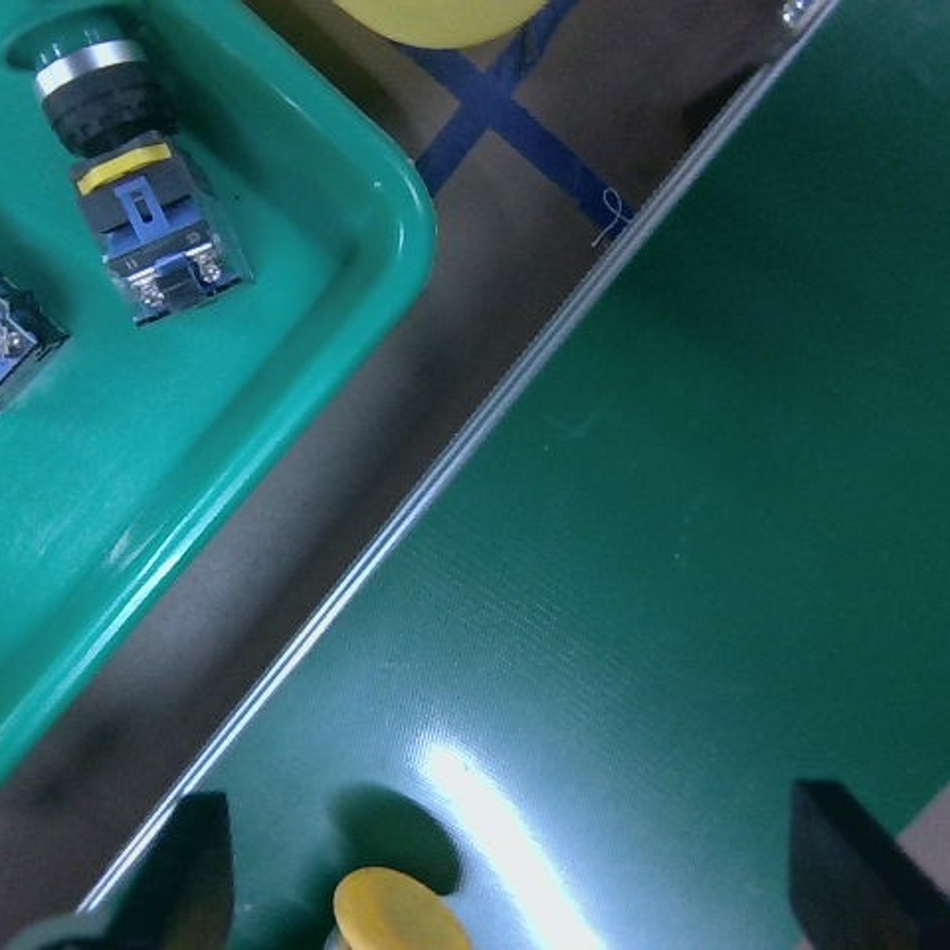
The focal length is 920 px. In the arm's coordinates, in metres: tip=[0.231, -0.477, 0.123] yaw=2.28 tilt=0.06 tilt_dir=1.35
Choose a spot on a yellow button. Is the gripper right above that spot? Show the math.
Yellow button: pixel (384, 911)
Where the gripper would land: (476, 673)
Error right in the picture ≈ -0.024 m
Error up in the picture ≈ -0.052 m
Picture right, in the arm's axes = (cos(yaw), sin(yaw)) = (cos(2.28), sin(2.28)) = (-0.651, 0.759)
Picture up, in the arm's axes = (-sin(yaw), cos(yaw)) = (-0.759, -0.651)
Move = error right · picture right + error up · picture up = -0.024 · (-0.651, 0.759) + (-0.052) · (-0.759, -0.651) = (0.055, 0.016) m
Target = tip + move = (0.231, -0.477) + (0.055, 0.016) = (0.286, -0.461) m
Distance to move = √(0.055² + 0.016²) = 0.057 m
Lined up (within 0.02 m)? 0.057 ≥ 0.02, so no
